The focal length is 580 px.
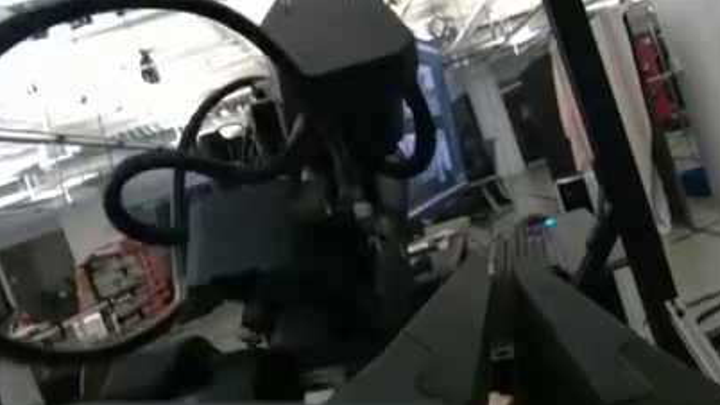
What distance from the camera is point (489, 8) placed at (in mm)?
4726

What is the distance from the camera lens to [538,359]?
0.260ft

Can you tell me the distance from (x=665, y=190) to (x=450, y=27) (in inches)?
85.88

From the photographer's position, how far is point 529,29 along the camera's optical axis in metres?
4.715

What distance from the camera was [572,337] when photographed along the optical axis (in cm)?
7.0

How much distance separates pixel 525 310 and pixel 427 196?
124.6 centimetres

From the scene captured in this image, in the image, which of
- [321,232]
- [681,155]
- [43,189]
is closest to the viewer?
[321,232]

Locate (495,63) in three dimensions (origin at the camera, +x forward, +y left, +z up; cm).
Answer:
(478.8, -115.3, 118.1)

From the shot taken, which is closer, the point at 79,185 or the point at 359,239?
the point at 359,239

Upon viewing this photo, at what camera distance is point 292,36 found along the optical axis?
241 millimetres

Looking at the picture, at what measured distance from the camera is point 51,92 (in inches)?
191.94

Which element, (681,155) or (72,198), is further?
(72,198)

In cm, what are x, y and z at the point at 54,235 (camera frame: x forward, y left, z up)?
(491.5, 234.7, -25.1)

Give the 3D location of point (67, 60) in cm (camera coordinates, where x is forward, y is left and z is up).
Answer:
(479.2, 222.6, 110.5)

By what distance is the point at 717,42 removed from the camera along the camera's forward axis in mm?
3551

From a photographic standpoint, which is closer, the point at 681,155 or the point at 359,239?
the point at 359,239

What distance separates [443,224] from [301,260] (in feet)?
4.419

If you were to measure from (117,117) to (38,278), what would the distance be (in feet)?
4.469

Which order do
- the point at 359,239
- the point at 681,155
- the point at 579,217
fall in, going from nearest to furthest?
the point at 359,239, the point at 579,217, the point at 681,155

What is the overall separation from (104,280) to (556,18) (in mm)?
5046

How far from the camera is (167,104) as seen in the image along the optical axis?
505.7 cm

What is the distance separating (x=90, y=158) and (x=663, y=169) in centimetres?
448.1

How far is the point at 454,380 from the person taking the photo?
6.2cm
